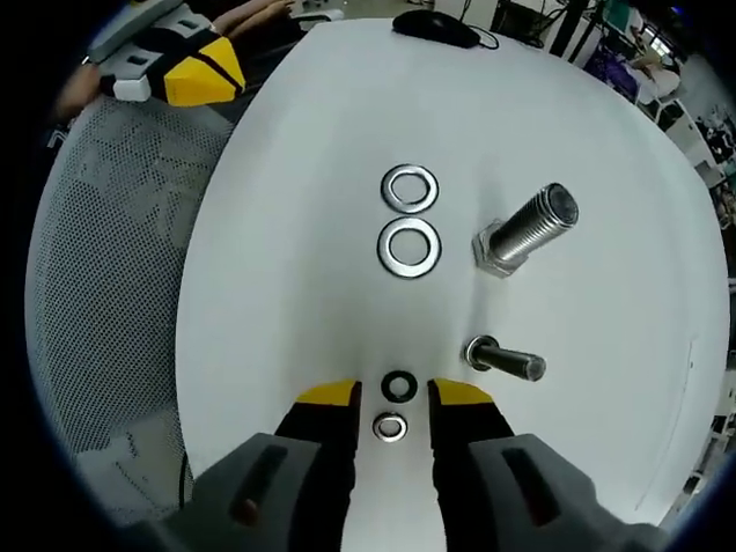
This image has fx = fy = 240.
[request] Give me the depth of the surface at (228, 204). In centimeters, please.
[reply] It's 15.5 centimeters away.
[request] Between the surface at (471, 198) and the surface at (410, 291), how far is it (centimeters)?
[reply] My estimate is 7.2 centimeters.
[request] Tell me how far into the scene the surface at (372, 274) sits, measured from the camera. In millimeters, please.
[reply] Maybe 135 millimeters.
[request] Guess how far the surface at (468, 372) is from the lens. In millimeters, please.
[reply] The surface at (468, 372) sits about 120 millimeters away.
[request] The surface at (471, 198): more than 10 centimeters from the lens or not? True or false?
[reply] True
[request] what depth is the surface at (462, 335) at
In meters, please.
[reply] Looks like 0.125 meters.
